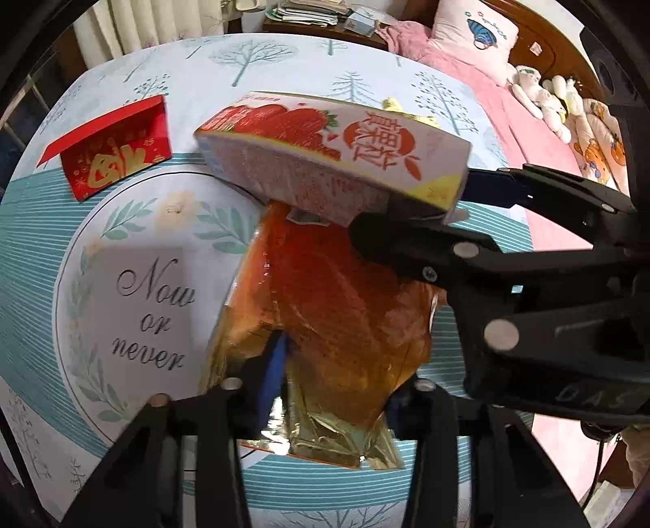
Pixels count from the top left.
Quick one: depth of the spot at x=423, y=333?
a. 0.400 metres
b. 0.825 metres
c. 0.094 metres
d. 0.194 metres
c
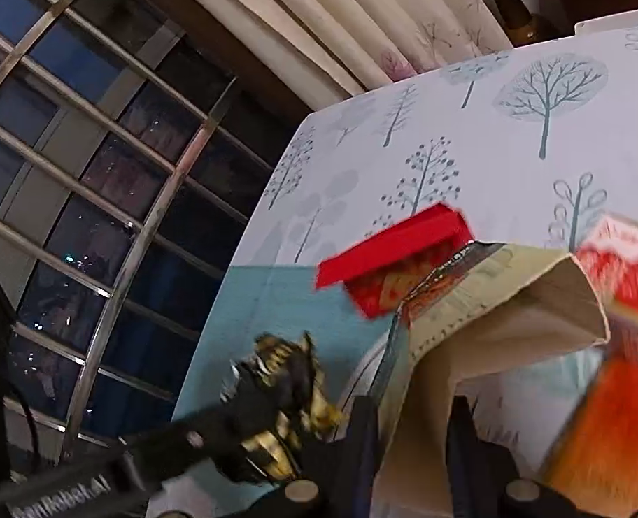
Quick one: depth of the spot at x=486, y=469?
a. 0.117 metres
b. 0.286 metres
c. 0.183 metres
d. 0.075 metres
d
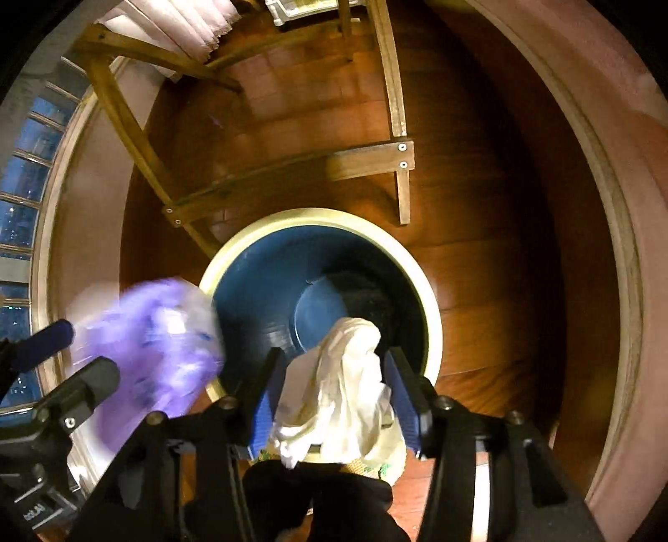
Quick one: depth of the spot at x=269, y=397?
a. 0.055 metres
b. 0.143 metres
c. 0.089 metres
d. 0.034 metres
c
